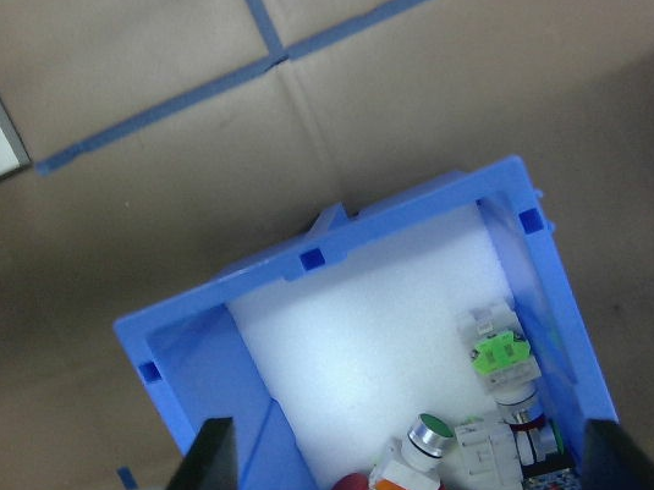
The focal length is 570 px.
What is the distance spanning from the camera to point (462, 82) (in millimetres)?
359

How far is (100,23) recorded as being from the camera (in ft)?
1.242

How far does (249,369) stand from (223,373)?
0.044 meters

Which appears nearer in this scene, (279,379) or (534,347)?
(534,347)

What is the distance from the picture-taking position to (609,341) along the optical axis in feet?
1.249

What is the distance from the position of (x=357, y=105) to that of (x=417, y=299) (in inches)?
5.27

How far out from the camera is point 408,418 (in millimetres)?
388

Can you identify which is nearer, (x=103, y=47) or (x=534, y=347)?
(x=534, y=347)

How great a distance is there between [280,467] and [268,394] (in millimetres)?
53

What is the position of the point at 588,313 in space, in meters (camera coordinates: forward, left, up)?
(0.379, -0.179, -0.047)

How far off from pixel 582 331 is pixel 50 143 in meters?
0.355

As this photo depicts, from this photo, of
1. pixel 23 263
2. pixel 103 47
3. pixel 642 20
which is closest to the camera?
pixel 642 20

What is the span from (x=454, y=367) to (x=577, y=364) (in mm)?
130

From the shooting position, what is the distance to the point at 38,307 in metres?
0.421

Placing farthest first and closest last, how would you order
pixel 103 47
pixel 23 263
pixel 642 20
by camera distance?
pixel 23 263 > pixel 103 47 > pixel 642 20

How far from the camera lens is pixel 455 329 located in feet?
1.226

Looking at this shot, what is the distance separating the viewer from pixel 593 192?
36.3 cm

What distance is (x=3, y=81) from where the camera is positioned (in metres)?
0.393

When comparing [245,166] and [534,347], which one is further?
[245,166]

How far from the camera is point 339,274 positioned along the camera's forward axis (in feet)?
1.237

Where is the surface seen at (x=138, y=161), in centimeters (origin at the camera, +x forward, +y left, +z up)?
(39.3, 12.8, 5.7)

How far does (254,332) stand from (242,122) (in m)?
0.143

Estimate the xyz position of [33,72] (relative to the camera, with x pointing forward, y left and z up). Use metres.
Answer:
(0.389, 0.197, 0.116)
